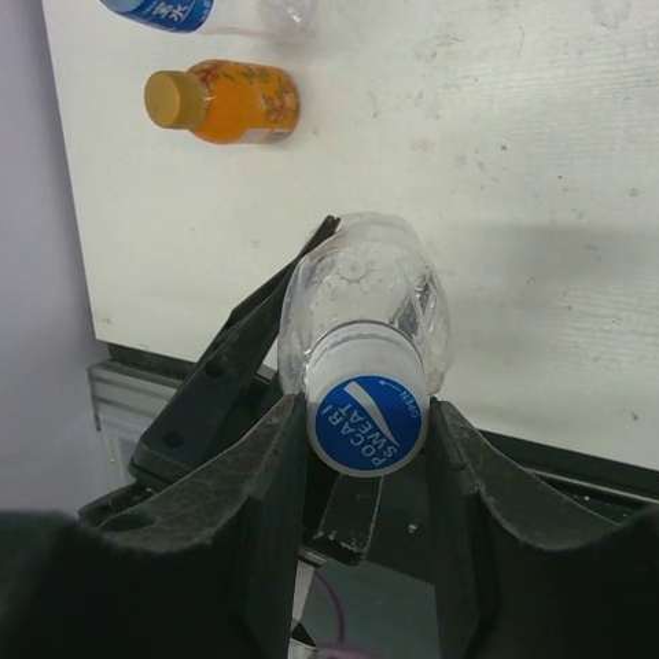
To fit around the orange-gold cap, the fingers should spread 1.7 in.
The camera depth at the orange bottle is 17.4 in.
In real life, the orange bottle is about 4.9 in long.
